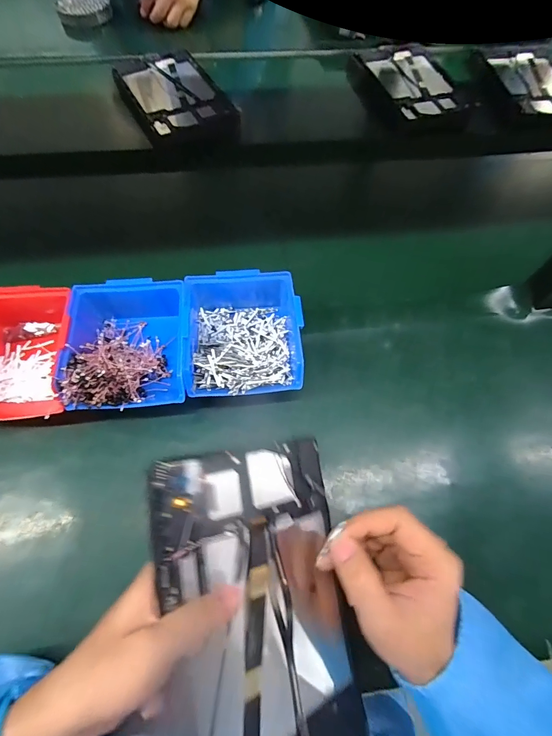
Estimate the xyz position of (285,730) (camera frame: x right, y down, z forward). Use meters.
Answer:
(0.007, 0.259, 0.252)

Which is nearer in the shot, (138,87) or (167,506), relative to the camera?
(167,506)

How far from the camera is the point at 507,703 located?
9.74 inches

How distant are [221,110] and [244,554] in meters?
0.683

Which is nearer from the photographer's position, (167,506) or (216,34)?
(167,506)

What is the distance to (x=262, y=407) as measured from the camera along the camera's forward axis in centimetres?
40.1

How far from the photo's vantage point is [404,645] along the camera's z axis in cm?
22.8

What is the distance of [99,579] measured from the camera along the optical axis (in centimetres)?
34.7

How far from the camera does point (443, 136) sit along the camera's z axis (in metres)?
0.653

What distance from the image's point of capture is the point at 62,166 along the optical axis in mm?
597

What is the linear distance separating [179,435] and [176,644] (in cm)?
20.4

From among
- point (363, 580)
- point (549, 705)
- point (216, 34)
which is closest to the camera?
point (363, 580)

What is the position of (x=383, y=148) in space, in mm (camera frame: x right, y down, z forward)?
(205, -419, 673)

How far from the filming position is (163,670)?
21.2 centimetres

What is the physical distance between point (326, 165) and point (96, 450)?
648 mm

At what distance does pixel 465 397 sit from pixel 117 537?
16.18 inches

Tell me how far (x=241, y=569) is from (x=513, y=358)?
1.330ft

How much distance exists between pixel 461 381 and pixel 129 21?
0.979 metres

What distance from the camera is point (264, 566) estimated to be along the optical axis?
0.271m

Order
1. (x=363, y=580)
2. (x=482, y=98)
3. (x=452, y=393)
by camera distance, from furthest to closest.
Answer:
(x=482, y=98) > (x=452, y=393) > (x=363, y=580)

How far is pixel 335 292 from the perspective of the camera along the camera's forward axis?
463mm

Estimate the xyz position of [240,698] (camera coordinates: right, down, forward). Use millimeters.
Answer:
(-24, 227, 242)

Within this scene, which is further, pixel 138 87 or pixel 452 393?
pixel 138 87
